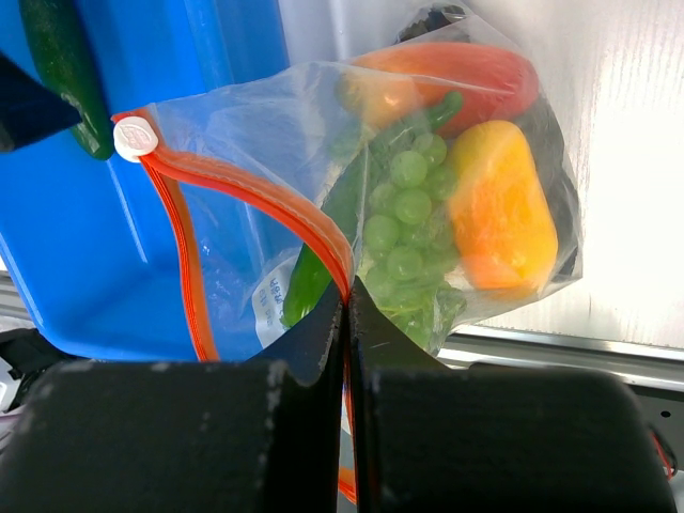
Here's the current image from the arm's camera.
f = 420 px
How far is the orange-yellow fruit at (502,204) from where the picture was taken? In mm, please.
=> 244 millimetres
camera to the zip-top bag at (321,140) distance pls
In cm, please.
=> 25.2 centimetres
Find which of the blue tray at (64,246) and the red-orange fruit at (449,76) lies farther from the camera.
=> The blue tray
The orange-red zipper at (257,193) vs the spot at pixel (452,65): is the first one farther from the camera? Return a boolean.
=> False
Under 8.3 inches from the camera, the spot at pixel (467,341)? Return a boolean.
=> False
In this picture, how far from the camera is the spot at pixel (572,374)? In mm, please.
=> 32 millimetres
